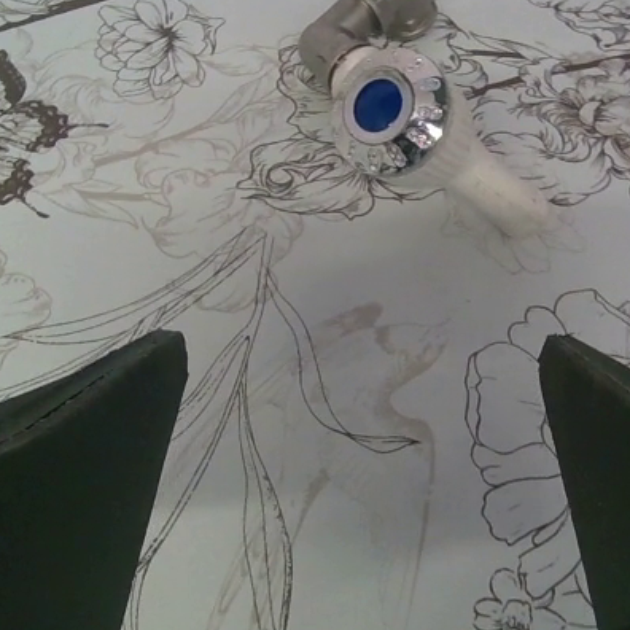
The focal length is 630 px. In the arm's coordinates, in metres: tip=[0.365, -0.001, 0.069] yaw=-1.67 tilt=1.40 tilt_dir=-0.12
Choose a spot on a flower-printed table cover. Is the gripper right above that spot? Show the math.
Flower-printed table cover: at (101, 164)
Where the gripper would land: (340, 421)
Offset right in the image: about -0.095 m
Offset up in the image: about 0.097 m
Image right, in the arm's axes = (cos(yaw), sin(yaw)) = (cos(-1.67), sin(-1.67)) = (-0.099, -0.995)
Image up, in the arm's axes = (-sin(yaw), cos(yaw)) = (0.995, -0.099)
Move = offset right * image right + offset up * image up = -0.095 * (-0.099, -0.995) + 0.097 * (0.995, -0.099) = (0.106, 0.085) m
Target = tip + move = (0.365, -0.001) + (0.106, 0.085) = (0.471, 0.084) m
Length of the move = sqrt(0.106^2 + 0.085^2) = 0.136 m
Lined up (within 0.02 m)? 0.136 >= 0.02, so no
